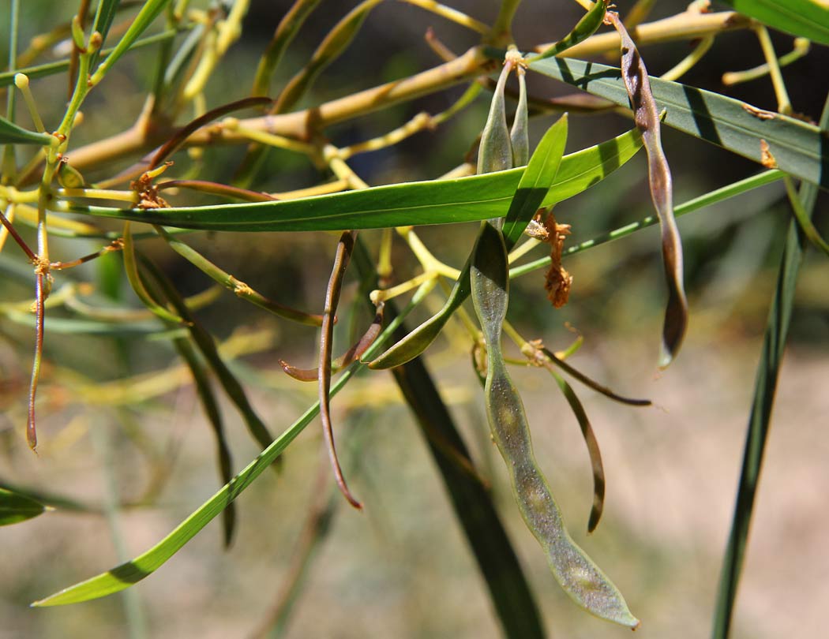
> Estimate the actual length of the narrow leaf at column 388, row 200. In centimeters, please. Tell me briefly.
About 9.8cm.
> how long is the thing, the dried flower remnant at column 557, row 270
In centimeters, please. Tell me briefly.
close to 1.8cm
